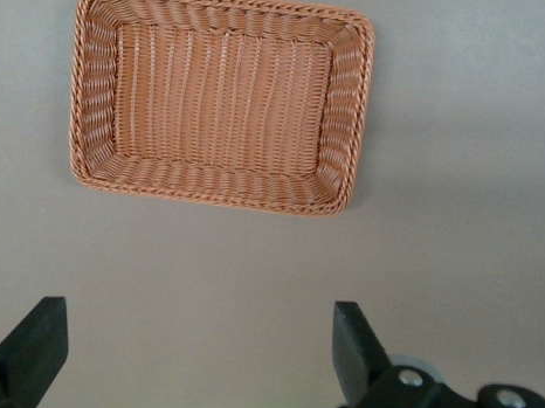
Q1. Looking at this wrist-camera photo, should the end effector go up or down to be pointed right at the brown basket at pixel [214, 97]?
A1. Up.

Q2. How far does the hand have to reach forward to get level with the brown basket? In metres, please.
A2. 0.434 m.

